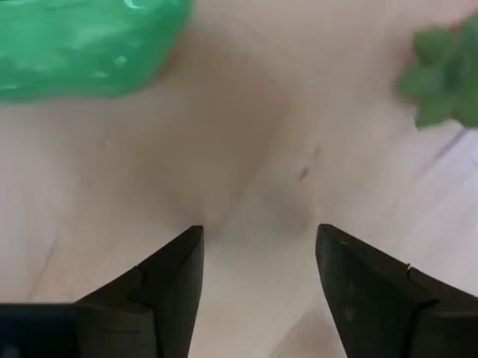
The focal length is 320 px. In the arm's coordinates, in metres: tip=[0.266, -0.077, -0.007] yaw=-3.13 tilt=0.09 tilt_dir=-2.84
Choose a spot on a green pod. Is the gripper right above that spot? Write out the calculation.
Green pod: pixel (31, 50)
Spot straight below the gripper: (252, 236)
Gap right in the image ≈ -0.052 m
Gap up in the image ≈ 0.058 m
Image right, in the arm's axes = (cos(yaw), sin(yaw)) = (cos(-3.13), sin(-3.13)) = (-1.000, -0.012)
Image up, in the arm's axes = (-sin(yaw), cos(yaw)) = (0.012, -1.000)
Move = gap right × image right + gap up × image up = -0.052 × (-1.000, -0.012) + 0.058 × (0.012, -1.000) = (0.053, -0.057) m
New position = tip + move = (0.266, -0.077) + (0.053, -0.057) = (0.319, -0.134) m
Distance to move = √(0.053² + (-0.057)²) = 0.078 m
Lined up (within 0.02 m)? 0.078 ≥ 0.02, so no
